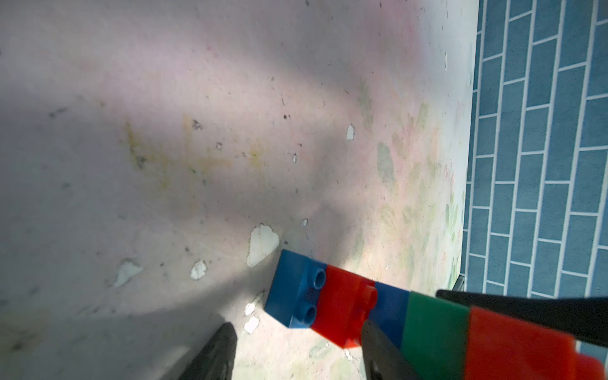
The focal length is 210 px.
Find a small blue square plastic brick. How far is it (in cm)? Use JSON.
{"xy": [298, 281], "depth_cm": 9.9}
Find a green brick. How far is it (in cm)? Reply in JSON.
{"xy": [433, 346], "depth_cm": 7.9}
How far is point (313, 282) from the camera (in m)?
0.100
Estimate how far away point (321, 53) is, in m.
0.119
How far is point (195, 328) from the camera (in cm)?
8.2
